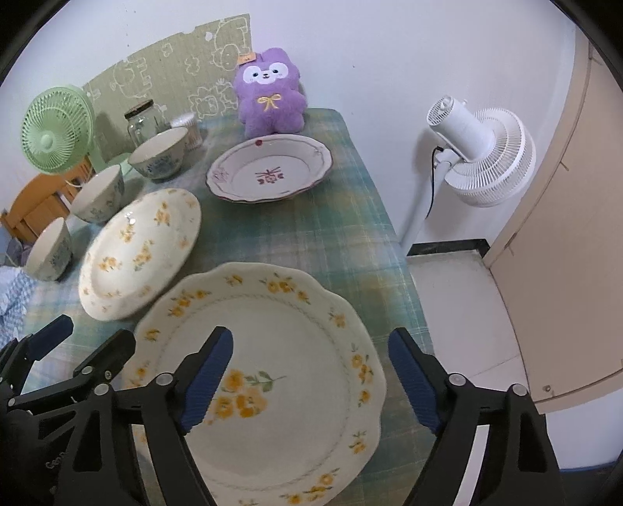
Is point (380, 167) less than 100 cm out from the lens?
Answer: Yes
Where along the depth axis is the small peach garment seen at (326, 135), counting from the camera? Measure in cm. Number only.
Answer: Not in the image
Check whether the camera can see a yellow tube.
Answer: No
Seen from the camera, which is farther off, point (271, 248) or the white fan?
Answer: white fan
